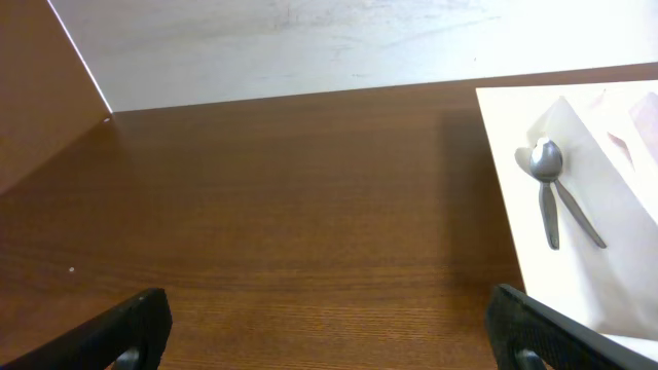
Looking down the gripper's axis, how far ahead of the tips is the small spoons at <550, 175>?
239 mm.
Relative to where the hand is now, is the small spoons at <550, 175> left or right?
Right.
